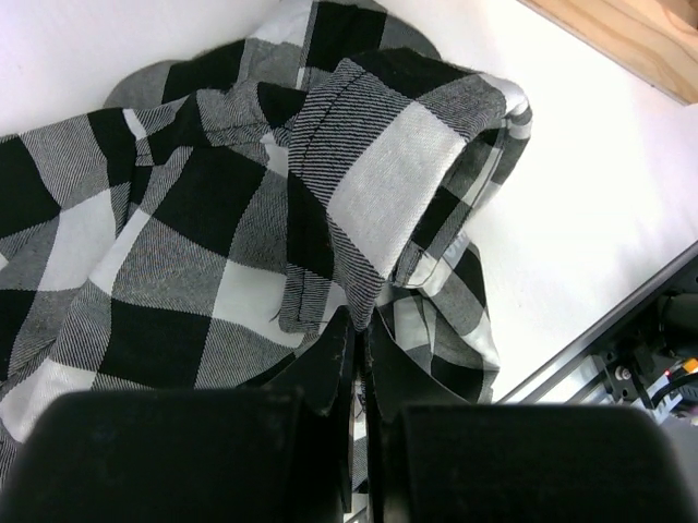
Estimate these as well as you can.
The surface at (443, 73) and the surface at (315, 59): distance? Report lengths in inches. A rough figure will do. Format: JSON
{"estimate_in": 5}
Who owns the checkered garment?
can't tell from the photo
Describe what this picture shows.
A dark two-fingered gripper is at a rumpled black, white and grey checkered garment on a white surface, with a piece of wood and some wiring near the right edge.
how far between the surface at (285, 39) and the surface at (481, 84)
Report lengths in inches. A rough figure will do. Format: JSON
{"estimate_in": 5}
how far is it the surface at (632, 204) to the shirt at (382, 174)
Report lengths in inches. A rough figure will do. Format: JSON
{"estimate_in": 15}
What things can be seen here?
checkered cloth, gripper jaws, white surface, piece of wood, metal bar, some wires
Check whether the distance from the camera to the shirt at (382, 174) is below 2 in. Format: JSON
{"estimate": false}
